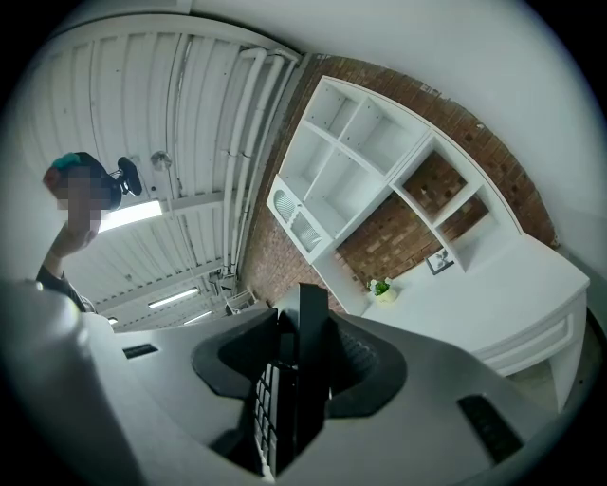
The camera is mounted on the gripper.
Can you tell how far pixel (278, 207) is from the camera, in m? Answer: 1.119 m
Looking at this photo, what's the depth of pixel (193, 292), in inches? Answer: 114.6 in
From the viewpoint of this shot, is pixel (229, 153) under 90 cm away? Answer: No
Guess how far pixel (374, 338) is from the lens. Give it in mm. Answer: 66 mm
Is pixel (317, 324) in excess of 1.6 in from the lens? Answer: Yes
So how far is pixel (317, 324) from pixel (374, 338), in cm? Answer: 4.0 cm
